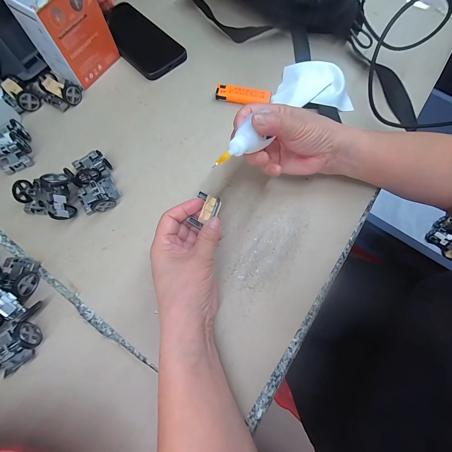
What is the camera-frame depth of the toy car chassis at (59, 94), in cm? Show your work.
Edge pixels: (37, 81), (79, 103)
Physical span parallel to the image plane ≈ 6.9 cm
Span in the image = √((79 - 37)² + (103 - 81)²) = 47 px
Focal length ≈ 230 px
Depth = focal length · physical span / span in the image = 230 · 6.9 / 47 = 33.8 cm
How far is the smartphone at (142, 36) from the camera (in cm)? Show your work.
Edge pixels: (106, 14), (174, 68)
Physical span parallel to the image plane ≈ 14.0 cm
Span in the image = √((174 - 106)² + (68 - 14)²) = 87 px
Depth = focal length · physical span / span in the image = 230 · 14.0 / 87 = 37.0 cm
